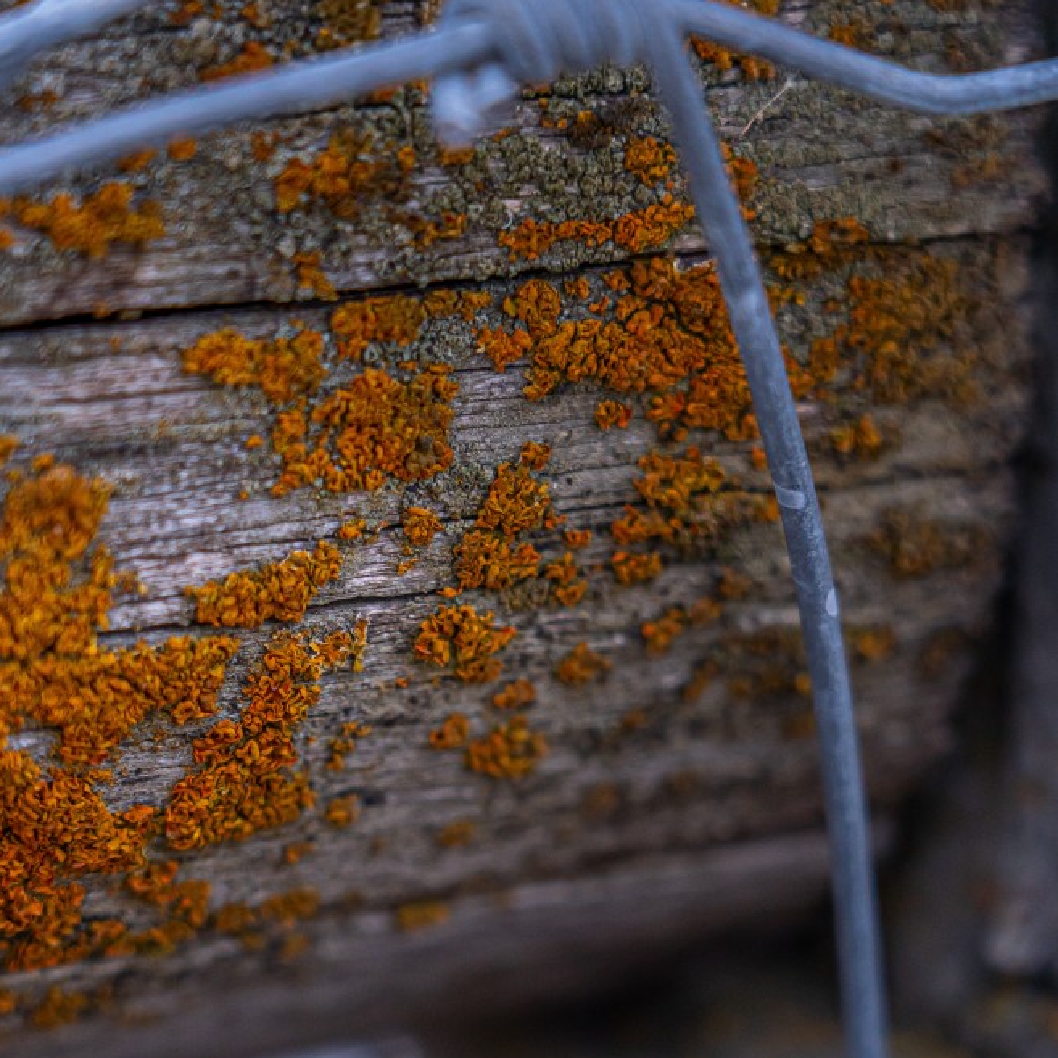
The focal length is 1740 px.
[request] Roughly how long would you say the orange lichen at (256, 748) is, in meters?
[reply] 0.022
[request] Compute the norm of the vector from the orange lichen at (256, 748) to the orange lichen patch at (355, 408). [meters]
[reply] 0.028
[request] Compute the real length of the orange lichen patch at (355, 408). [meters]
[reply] 0.020
